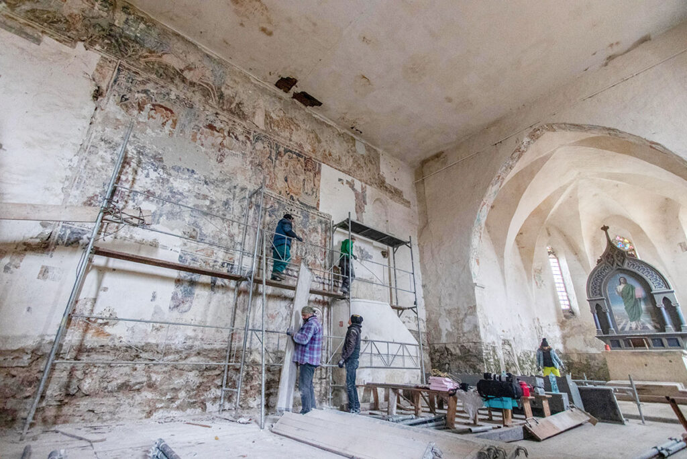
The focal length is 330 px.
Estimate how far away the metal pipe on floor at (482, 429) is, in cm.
418.4
